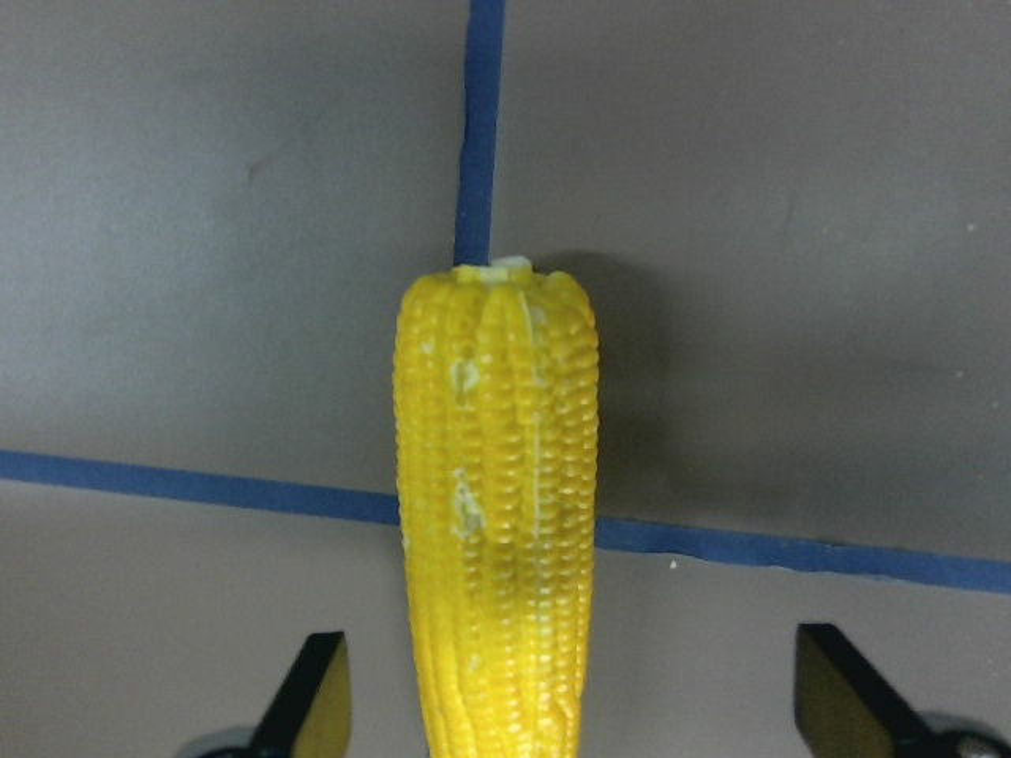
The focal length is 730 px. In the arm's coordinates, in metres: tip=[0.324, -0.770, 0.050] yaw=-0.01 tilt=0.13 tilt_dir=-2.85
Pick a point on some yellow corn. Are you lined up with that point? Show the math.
Yellow corn: at (496, 340)
Where the gripper would land: (571, 602)
Error right in the picture ≈ -0.016 m
Error up in the picture ≈ 0.065 m
Picture right, in the arm's axes = (cos(yaw), sin(yaw)) = (cos(-0.01), sin(-0.01)) = (1.000, -0.010)
Picture up, in the arm's axes = (-sin(yaw), cos(yaw)) = (0.010, 1.000)
Move = error right · picture right + error up · picture up = -0.016 · (1.000, -0.010) + 0.065 · (0.010, 1.000) = (-0.015, 0.065) m
New position = tip + move = (0.324, -0.770) + (-0.015, 0.065) = (0.309, -0.705) m
Length of the move = √((-0.015)² + 0.065²) = 0.067 m
Lined up (within 0.02 m)? 0.067 ≥ 0.02, so no
